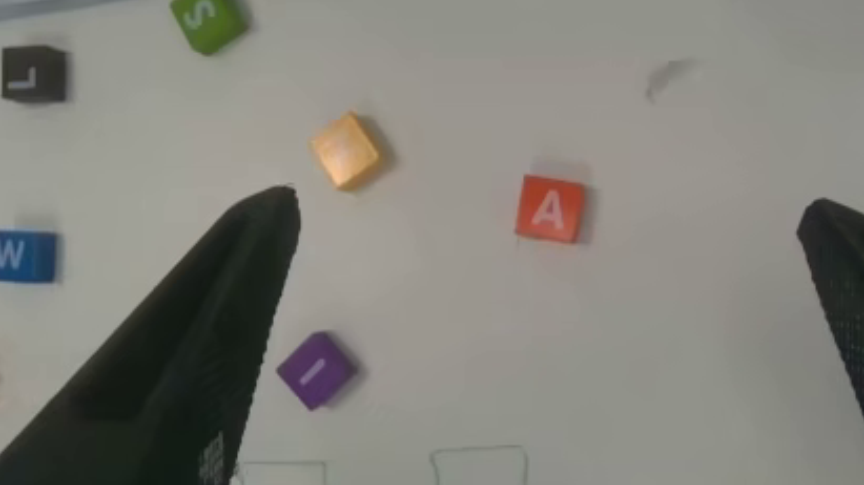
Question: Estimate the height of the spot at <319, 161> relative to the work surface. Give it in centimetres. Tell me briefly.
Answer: Its height is 1.6 centimetres.

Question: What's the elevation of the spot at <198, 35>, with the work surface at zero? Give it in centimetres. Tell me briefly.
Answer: It's 1.7 centimetres up.

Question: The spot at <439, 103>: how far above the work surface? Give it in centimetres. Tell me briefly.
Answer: It's 0.0 centimetres up.

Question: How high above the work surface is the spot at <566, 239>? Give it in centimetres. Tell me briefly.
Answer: Its height is 1.6 centimetres.

